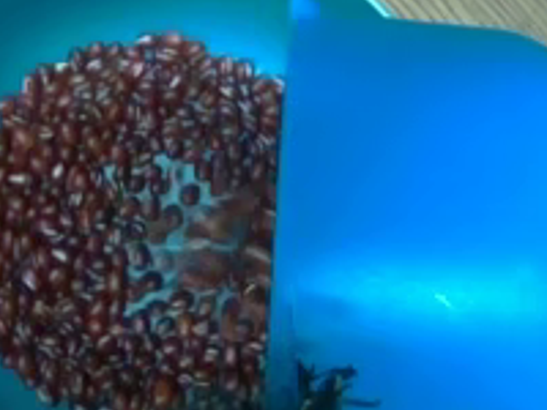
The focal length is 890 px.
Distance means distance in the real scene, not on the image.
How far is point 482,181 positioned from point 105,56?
0.628 feet

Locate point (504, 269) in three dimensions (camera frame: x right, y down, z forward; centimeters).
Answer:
(2.7, 0.7, 10.5)

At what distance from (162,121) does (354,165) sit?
0.574ft

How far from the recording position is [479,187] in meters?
0.107

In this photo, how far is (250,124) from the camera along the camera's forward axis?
10.91 inches

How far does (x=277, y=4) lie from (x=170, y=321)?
0.101 meters

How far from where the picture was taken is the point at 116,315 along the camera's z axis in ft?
0.897

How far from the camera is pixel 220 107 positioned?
0.277 meters

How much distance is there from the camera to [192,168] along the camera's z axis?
276 millimetres

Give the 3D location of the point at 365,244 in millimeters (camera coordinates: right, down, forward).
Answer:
(11, 4, 105)

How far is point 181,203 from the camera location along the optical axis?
0.904 ft

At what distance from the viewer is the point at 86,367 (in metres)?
0.273

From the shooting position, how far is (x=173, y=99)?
0.276 m

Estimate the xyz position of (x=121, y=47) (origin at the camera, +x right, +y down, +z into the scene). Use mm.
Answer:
(-48, -50, 277)

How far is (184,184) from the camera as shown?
10.85 inches
